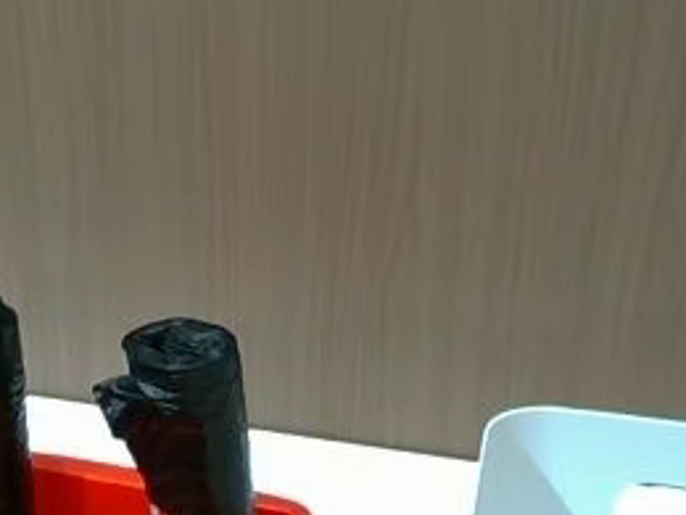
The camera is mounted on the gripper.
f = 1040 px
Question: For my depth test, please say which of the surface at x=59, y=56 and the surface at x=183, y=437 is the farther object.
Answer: The surface at x=59, y=56.

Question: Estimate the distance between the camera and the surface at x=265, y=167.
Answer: Around 23.6 inches.

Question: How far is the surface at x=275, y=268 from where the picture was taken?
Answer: Around 24.5 inches.

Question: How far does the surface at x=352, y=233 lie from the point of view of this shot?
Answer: Around 23.9 inches.

